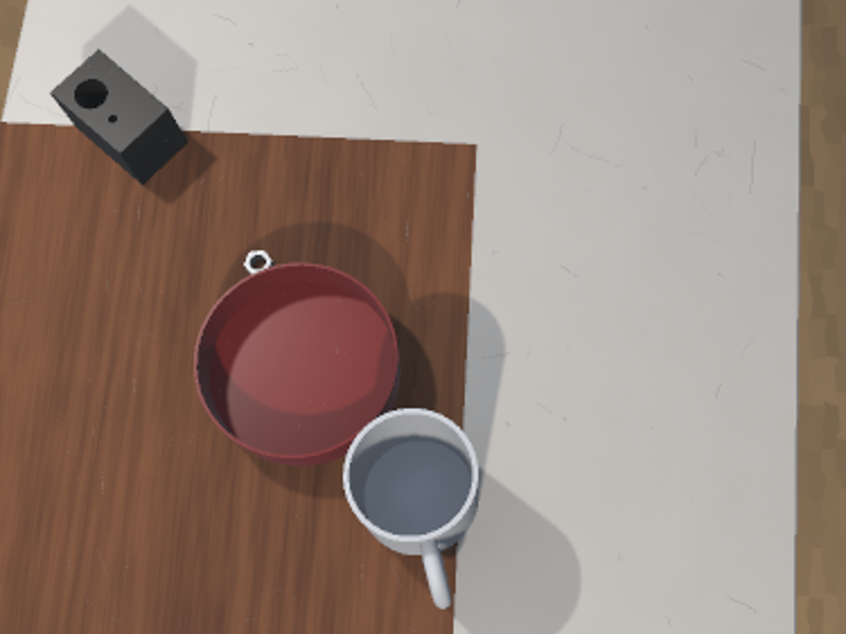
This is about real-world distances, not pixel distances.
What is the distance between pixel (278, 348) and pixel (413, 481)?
about 12 centimetres
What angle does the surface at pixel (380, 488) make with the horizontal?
about 1 degree
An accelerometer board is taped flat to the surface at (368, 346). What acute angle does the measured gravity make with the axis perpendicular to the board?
about 0 degrees
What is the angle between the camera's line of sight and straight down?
about 18 degrees
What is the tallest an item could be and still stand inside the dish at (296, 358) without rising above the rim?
about 3 centimetres
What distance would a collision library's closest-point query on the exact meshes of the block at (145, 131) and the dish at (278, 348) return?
about 11 centimetres
